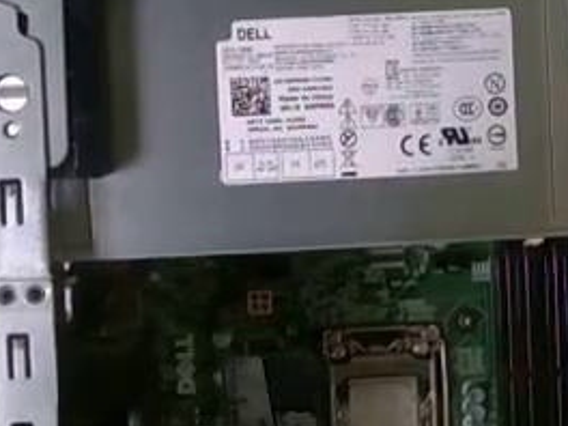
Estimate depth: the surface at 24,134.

8 inches

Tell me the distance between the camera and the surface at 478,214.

9 inches

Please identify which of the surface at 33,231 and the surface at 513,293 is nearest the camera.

The surface at 33,231

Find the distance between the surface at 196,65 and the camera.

9 inches

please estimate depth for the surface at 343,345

15 inches

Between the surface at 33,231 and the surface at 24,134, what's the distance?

1 inch

